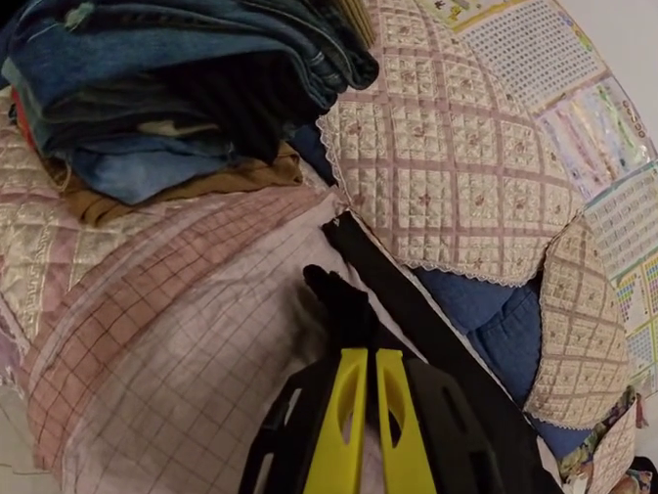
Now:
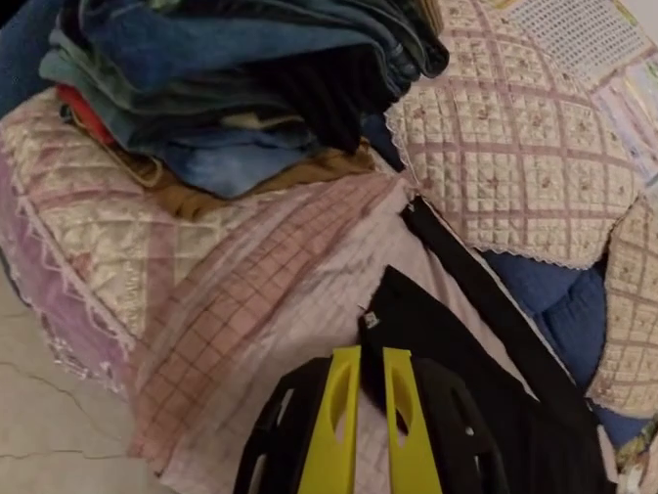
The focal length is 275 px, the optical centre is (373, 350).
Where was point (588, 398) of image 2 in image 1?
[526, 412]
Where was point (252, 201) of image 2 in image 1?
[161, 208]
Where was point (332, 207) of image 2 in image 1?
[244, 217]
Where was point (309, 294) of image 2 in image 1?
[194, 303]
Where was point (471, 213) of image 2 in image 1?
[402, 230]
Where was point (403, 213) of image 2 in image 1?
[325, 227]
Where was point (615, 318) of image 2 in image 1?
[550, 333]
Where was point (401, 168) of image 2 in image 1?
[332, 183]
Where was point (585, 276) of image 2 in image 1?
[519, 293]
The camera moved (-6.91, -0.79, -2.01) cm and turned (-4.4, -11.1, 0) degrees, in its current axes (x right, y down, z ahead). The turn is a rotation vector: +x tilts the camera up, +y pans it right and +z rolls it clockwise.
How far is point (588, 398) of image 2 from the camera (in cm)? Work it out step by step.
In image 1: (526, 412)
Lens distortion: too large to triangulate
Estimated depth ≈ 118.2 cm
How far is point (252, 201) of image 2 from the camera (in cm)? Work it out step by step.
In image 1: (161, 208)
Lens distortion: too large to triangulate
Estimated depth ≈ 35.4 cm
